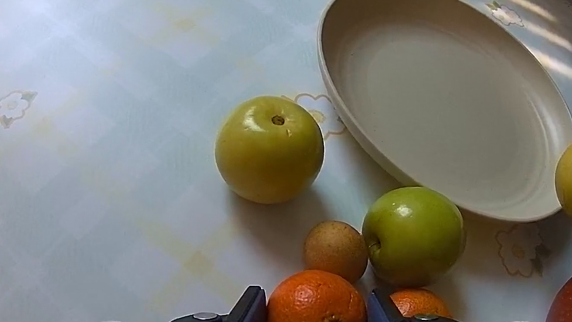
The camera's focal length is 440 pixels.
Suppose the yellow-green apple seen at <270, 149> leans over sideways onto the green apple seen at <413, 237>. Which side of the yellow-green apple seen at <270, 149> should be propped, right or left, camera's view?

Right.

If the orange seen at <317, 319> stays put and the green apple seen at <413, 237> is nudged sideways toward it, is the green apple seen at <413, 237> nudged right or left?

Left.

